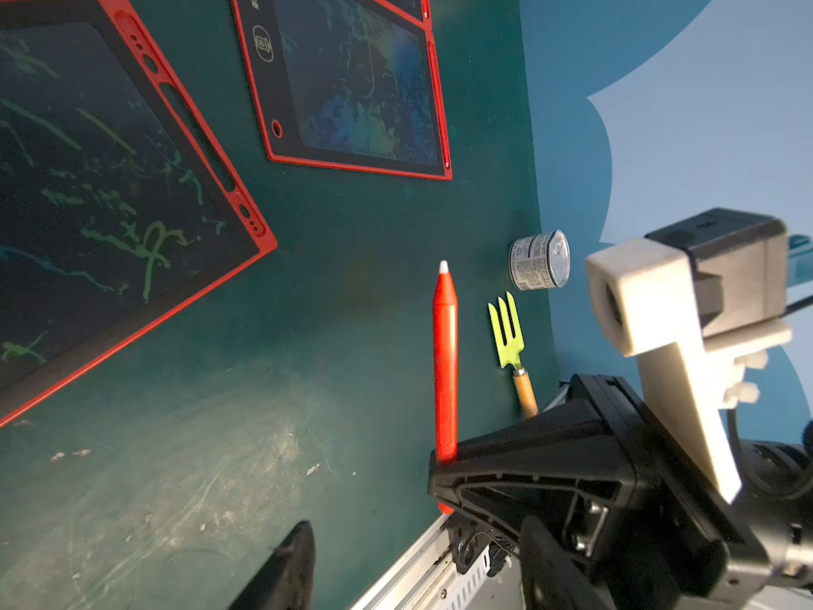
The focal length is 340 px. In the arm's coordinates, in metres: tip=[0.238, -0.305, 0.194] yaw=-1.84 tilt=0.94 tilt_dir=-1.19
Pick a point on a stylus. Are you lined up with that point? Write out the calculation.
Stylus: at (444, 369)
Where the gripper would land, going straight down: (208, 423)
Gap right in the image ≈ 0.035 m
Gap up in the image ≈ 0.037 m
Image right, in the arm's axes = (cos(yaw), sin(yaw)) = (cos(-1.84), sin(-1.84)) = (-0.266, -0.964)
Image up, in the arm's axes = (-sin(yaw), cos(yaw)) = (0.964, -0.266)
Move = gap right * image right + gap up * image up = 0.035 * (-0.266, -0.964) + 0.037 * (0.964, -0.266) = (0.026, -0.044) m
Goal = tip + move = (0.238, -0.305) + (0.026, -0.044) = (0.264, -0.349) m
Length of the move = sqrt(0.026^2 + (-0.044)^2) = 0.051 m
Lined up (within 0.02 m)? 0.051 >= 0.02, so no
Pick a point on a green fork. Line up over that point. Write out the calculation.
Green fork: at (506, 333)
Where the gripper would land, going straight down: (208, 423)
Gap right in the image ≈ 0.368 m
Gap up in the image ≈ 0.059 m
Image right, in the arm's axes = (cos(yaw), sin(yaw)) = (cos(-1.84), sin(-1.84)) = (-0.266, -0.964)
Image up, in the arm's axes = (-sin(yaw), cos(yaw)) = (0.964, -0.266)
Move = gap right * image right + gap up * image up = 0.368 * (-0.266, -0.964) + 0.059 * (0.964, -0.266) = (-0.041, -0.370) m
Goal = tip + move = (0.238, -0.305) + (-0.041, -0.370) = (0.197, -0.675) m
Length of the move = sqrt((-0.041)^2 + (-0.370)^2) = 0.372 m
Lined up already (within 0.02 m)? 0.372 >= 0.02, so no
